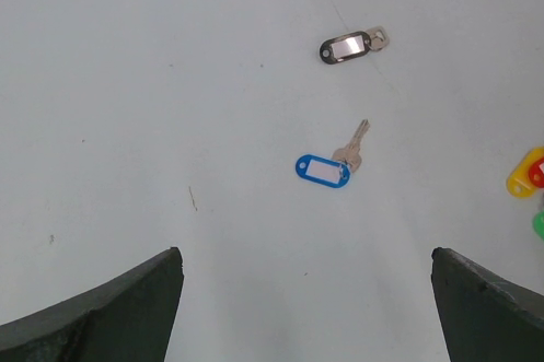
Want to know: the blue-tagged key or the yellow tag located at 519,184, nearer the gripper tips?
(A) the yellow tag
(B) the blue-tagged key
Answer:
(B) the blue-tagged key
